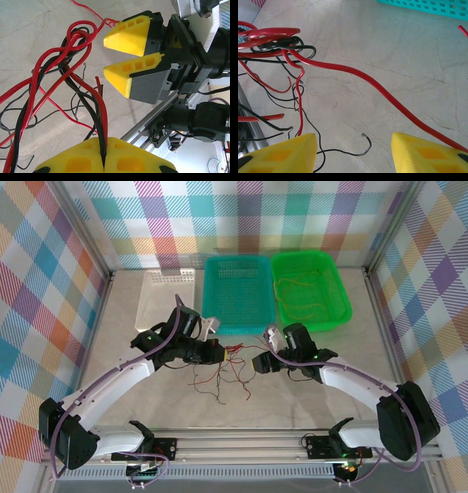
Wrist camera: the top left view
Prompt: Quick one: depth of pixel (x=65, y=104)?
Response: 290 mm

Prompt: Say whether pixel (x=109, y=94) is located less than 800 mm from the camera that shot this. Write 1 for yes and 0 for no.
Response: 1

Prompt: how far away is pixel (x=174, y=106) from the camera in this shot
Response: 507 mm

